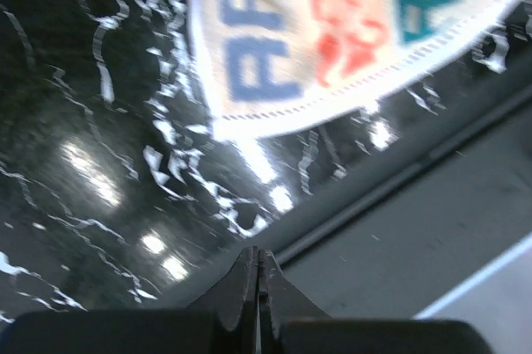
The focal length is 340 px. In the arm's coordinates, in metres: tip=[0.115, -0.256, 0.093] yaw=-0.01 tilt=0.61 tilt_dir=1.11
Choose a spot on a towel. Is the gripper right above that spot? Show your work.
Towel: pixel (284, 66)
Where the gripper would land: (223, 204)
Offset right in the picture ≈ 0.039 m
Offset up in the picture ≈ 0.085 m
Picture right, in the arm's axes = (cos(yaw), sin(yaw)) = (cos(-0.01), sin(-0.01)) = (1.000, -0.010)
Picture up, in the arm's axes = (-sin(yaw), cos(yaw)) = (0.010, 1.000)
Move = offset right × picture right + offset up × picture up = 0.039 × (1.000, -0.010) + 0.085 × (0.010, 1.000) = (0.040, 0.085) m
New position = tip + move = (0.115, -0.256) + (0.040, 0.085) = (0.155, -0.171) m
Length of the move = √(0.040² + 0.085²) = 0.094 m
Lined up (within 0.02 m)? 0.094 ≥ 0.02, so no
